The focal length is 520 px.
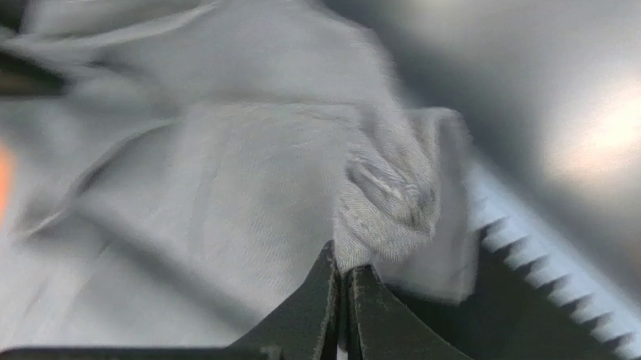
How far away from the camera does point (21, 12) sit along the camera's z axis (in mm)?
243

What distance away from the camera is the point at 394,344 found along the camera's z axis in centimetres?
7.7

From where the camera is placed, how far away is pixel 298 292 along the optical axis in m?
0.105

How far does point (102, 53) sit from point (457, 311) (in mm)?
172

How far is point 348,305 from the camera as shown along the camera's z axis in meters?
0.099

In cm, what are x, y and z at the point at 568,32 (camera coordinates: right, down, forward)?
(8.1, -4.8, 16.6)

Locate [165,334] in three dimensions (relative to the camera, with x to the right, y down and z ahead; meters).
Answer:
(-0.075, 0.075, 0.254)

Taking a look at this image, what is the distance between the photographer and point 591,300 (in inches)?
7.26

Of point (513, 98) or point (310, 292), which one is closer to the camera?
point (310, 292)

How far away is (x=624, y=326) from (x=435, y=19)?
131 millimetres

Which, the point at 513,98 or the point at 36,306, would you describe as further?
the point at 36,306

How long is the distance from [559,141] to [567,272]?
0.161ft

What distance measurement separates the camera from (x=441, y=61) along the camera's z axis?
0.182 metres

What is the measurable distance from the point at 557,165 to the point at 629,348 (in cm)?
7.5

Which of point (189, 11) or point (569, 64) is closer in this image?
point (569, 64)

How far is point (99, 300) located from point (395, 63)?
7.23 inches

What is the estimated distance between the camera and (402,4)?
0.182 metres

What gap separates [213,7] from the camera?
190 millimetres

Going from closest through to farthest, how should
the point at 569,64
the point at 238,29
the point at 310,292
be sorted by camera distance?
1. the point at 310,292
2. the point at 569,64
3. the point at 238,29

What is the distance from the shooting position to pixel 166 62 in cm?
20.1

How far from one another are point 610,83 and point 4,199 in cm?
29.1

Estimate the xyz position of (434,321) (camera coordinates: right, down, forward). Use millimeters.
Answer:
(47, 58, 208)

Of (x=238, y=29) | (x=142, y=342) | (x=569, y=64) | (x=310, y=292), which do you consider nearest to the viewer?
(x=310, y=292)
